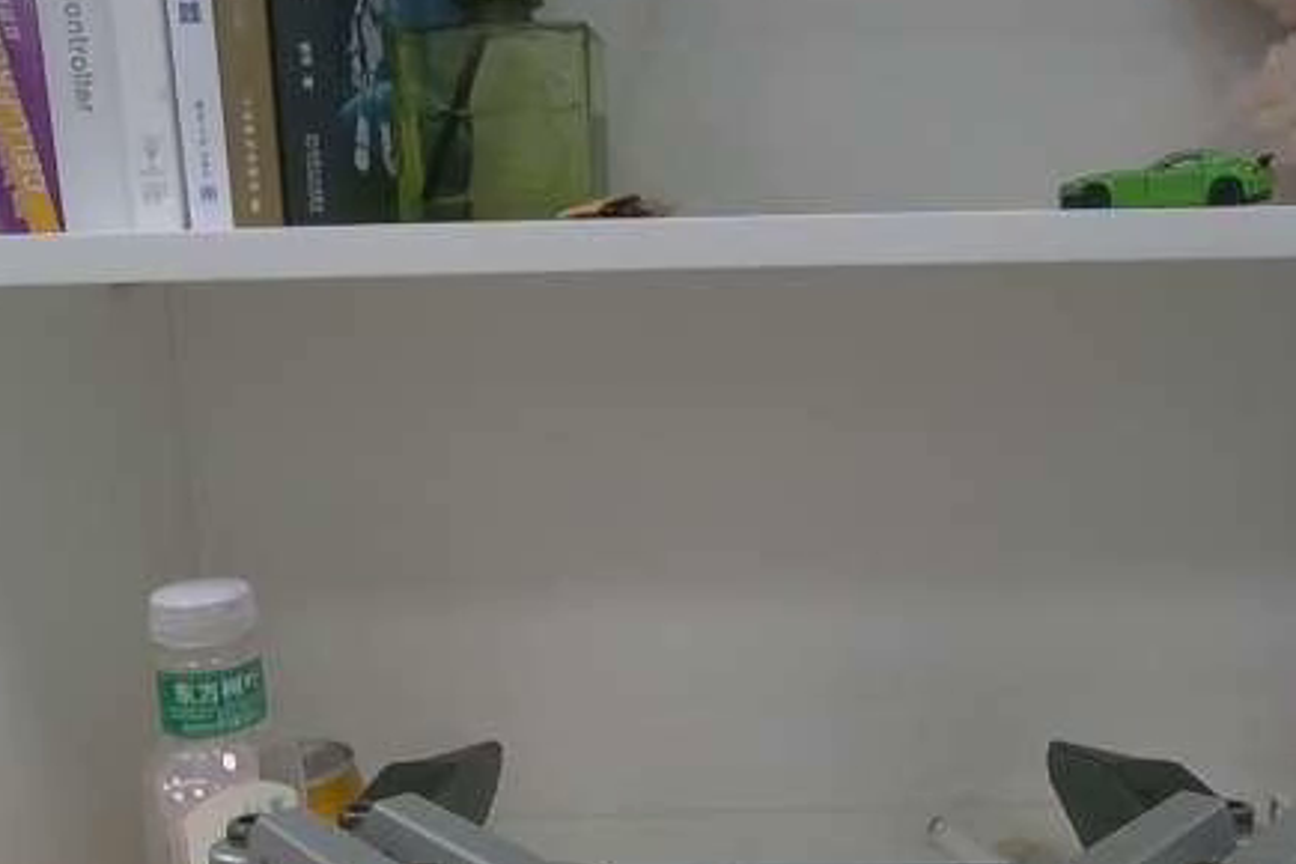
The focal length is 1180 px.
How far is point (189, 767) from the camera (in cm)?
47.0
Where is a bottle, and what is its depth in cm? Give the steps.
Pixel: (504, 93)
Endpoints: (401, 90), (600, 85)
Apparent size = √((600 - 401)² + (90 - 85)²) = 199 px
Real size ≈ 8.9 cm
Distance = focal length · real size / apparent size = 1180 · 8.9 / 199 = 52.8 cm
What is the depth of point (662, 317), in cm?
65.9
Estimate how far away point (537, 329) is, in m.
0.660
